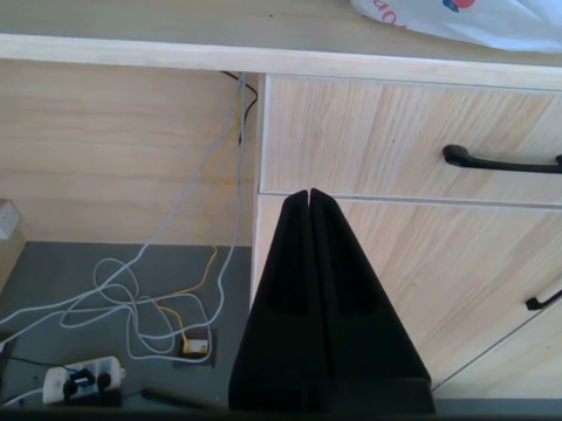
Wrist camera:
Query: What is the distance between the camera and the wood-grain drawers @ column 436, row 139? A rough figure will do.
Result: Roughly 330 millimeters.
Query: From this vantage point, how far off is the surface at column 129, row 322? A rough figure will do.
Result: Roughly 1058 millimeters.
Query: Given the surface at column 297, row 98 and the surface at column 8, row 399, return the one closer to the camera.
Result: The surface at column 297, row 98.
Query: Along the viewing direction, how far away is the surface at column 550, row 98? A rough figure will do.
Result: Roughly 303 millimeters.
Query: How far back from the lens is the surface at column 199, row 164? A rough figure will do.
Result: Roughly 956 millimeters.
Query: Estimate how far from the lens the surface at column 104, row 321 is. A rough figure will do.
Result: Roughly 1057 millimeters.
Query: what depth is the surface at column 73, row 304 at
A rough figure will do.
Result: Roughly 1074 millimeters.
